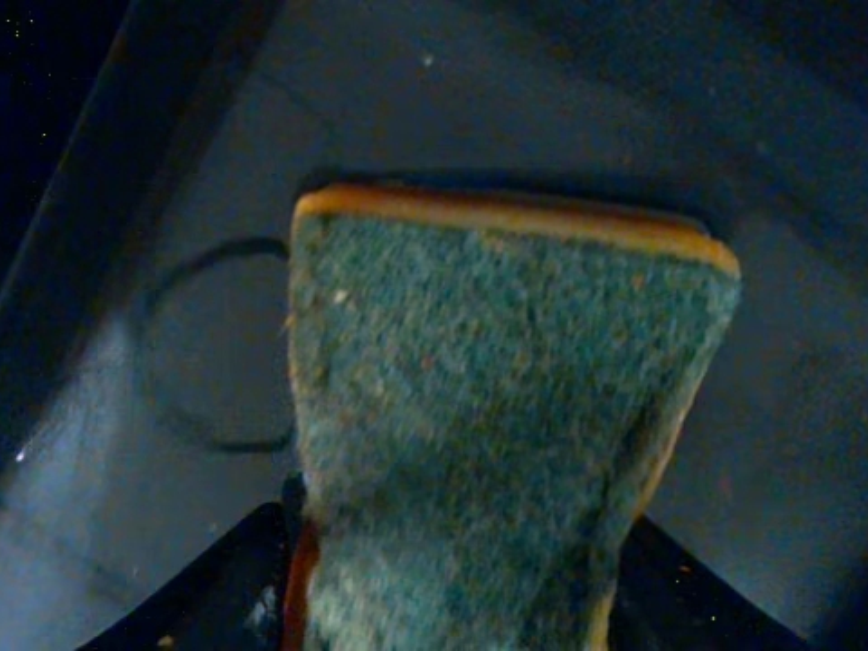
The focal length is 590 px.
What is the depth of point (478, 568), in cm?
8.2
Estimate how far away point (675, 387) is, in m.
0.079
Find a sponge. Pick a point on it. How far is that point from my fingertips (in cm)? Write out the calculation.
Where the fingertips would meet: at (440, 535), depth ≈ 9.5 cm
Sponge: at (510, 319), depth ≈ 7.9 cm
Ahead = object depth − fingertip depth = 7.9 − 9.5 = -1.6 cm
Right of the fingertips ≈ 1.0 cm
Down from the fingertips ≈ -3.5 cm
Total distance = √(ahead² + right² + down²) = √((-1.6)² + 1.0² + (-3.5)²) = 4.0 cm
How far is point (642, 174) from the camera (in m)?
0.093
